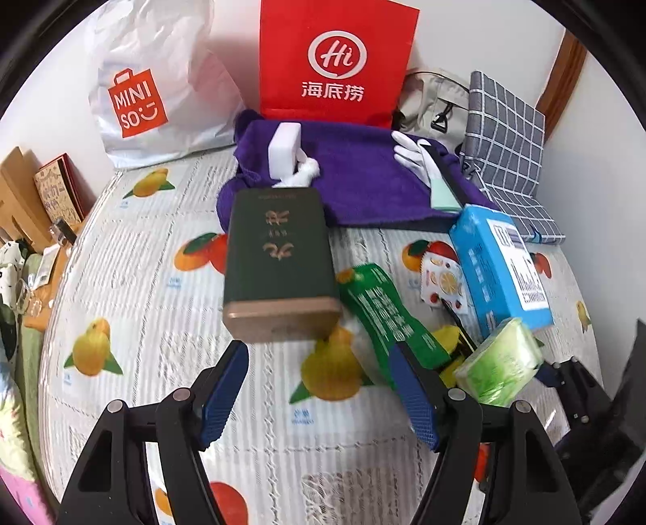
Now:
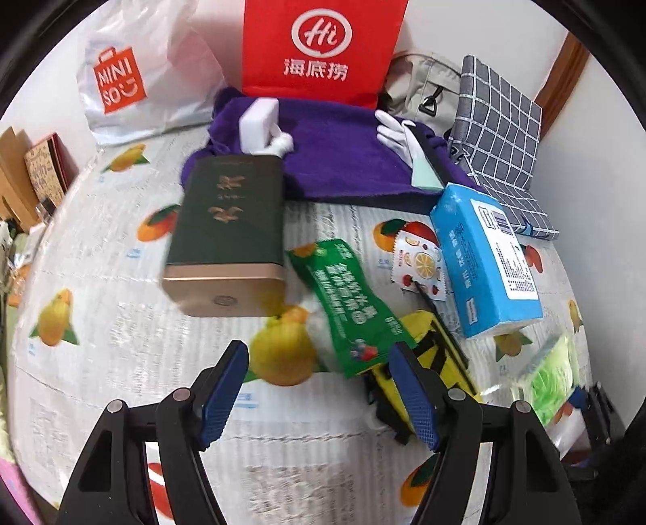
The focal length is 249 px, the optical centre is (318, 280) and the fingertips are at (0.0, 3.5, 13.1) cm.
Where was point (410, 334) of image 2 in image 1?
[443, 348]
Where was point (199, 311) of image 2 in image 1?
[254, 339]
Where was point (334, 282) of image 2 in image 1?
[374, 305]
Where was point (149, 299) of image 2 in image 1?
[196, 328]
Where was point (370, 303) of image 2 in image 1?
[407, 322]
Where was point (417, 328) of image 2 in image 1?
[448, 342]
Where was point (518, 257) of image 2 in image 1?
[530, 269]
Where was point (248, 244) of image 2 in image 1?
[306, 280]
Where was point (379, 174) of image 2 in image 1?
[401, 196]
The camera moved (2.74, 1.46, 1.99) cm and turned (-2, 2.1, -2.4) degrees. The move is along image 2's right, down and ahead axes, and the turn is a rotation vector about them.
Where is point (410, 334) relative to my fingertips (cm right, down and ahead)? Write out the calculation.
Same point in image 1: (443, 348)
Lens distortion: too large to triangulate
Estimated depth ≈ 16.5 cm
Right of the camera ≈ 6.5 cm
Down from the camera ≈ 3.8 cm
Offset = (right, down, depth) - fingertips = (6.5, 3.8, 16.5) - (0.0, 3.5, 13.1) = (6.5, 0.3, 3.4) cm
Would the fingertips close on that exact spot? no
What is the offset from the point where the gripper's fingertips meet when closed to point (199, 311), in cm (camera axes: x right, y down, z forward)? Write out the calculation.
Same point in image 1: (254, 339)
Lens distortion: too large to triangulate
Estimated depth ≈ 16.6 cm
Right of the camera ≈ -8.7 cm
Down from the camera ≈ 2.2 cm
Offset = (right, down, depth) - fingertips = (-8.7, 2.2, 16.6) - (0.0, 3.5, 13.1) = (-8.7, -1.3, 3.5) cm
Would the fingertips close on that exact spot? no
